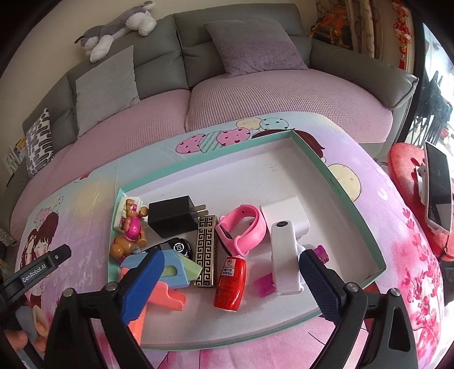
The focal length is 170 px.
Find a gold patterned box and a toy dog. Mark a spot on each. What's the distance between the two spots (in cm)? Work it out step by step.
Gold patterned box: at (206, 251), depth ≈ 17.3 cm
Toy dog: at (129, 230), depth ≈ 17.2 cm
Gap in the image plane ≈ 9.1 cm
Depth gap = 17.3 - 17.2 = 0.1 cm
Distance = √(gap in the image plane² + depth gap²) = √(9.1² + 0.1²) = 9.1 cm
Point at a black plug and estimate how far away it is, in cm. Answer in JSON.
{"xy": [173, 216], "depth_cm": 17.9}
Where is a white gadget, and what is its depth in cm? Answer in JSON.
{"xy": [285, 255], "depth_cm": 11.6}
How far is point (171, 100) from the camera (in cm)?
60.1
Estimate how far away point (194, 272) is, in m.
0.151
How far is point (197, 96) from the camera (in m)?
0.563
